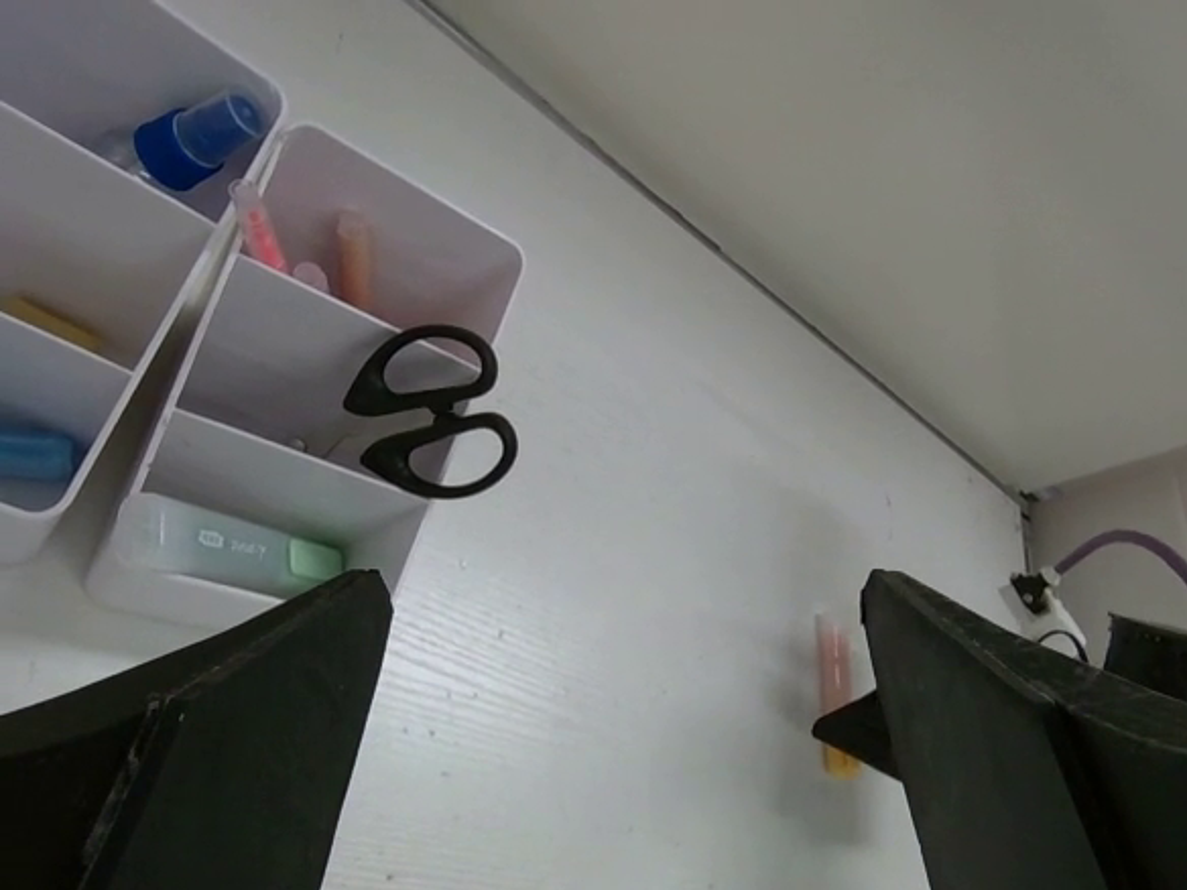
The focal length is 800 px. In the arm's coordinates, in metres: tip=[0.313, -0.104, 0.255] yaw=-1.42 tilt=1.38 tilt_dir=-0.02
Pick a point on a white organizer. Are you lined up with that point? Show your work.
White organizer: at (277, 354)
Spot straight below the gripper: (237, 732)
Offset right in the image ~ -0.031 m (measured parallel to the ground, though from here the point appears right of the landing spot)
Offset up in the image ~ 0.129 m
Image right, in the arm's axes = (cos(yaw), sin(yaw)) = (cos(-1.42), sin(-1.42)) = (0.150, -0.989)
Image up, in the arm's axes = (-sin(yaw), cos(yaw)) = (0.989, 0.150)
Move = offset right * image right + offset up * image up = -0.031 * (0.150, -0.989) + 0.129 * (0.989, 0.150) = (0.123, 0.050) m
Target = tip + move = (0.313, -0.104) + (0.123, 0.050) = (0.436, -0.054) m
Distance to move = sqrt(0.123**2 + 0.050**2) = 0.133 m
Lined up (within 0.02 m)? 0.133 >= 0.02, so no
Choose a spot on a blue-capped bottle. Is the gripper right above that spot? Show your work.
Blue-capped bottle: at (183, 147)
Spot straight below the gripper: (237, 732)
Offset right in the image ~ -0.081 m
Offset up in the image ~ 0.170 m
Image right, in the arm's axes = (cos(yaw), sin(yaw)) = (cos(-1.42), sin(-1.42)) = (0.150, -0.989)
Image up, in the arm's axes = (-sin(yaw), cos(yaw)) = (0.989, 0.150)
Move = offset right * image right + offset up * image up = -0.081 * (0.150, -0.989) + 0.170 * (0.989, 0.150) = (0.156, 0.106) m
Target = tip + move = (0.313, -0.104) + (0.156, 0.106) = (0.469, 0.002) m
Distance to move = sqrt(0.156**2 + 0.106**2) = 0.189 m
Lined up (within 0.02 m)? 0.189 >= 0.02, so no
